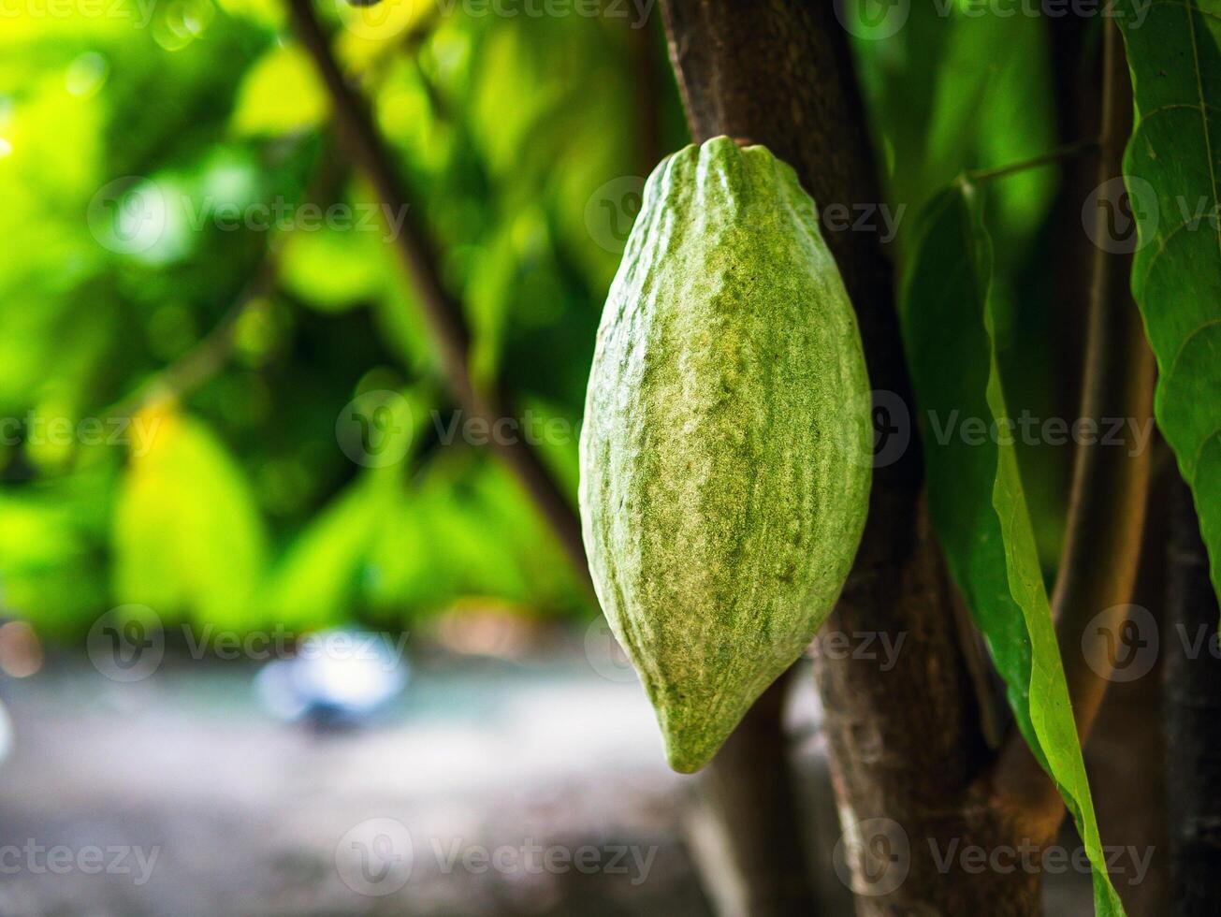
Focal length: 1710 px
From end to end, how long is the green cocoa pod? Approx. 0.17m.
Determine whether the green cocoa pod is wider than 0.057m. Yep.
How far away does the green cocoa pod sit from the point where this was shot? Approx. 0.46m.
